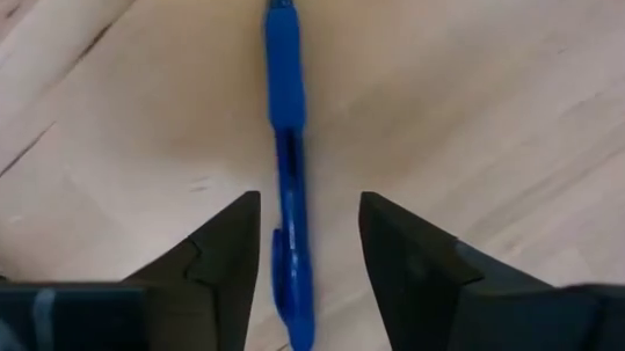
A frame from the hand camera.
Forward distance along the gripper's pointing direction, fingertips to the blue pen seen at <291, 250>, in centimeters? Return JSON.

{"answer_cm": 0.9}

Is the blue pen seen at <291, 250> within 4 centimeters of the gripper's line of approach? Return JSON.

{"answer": true}

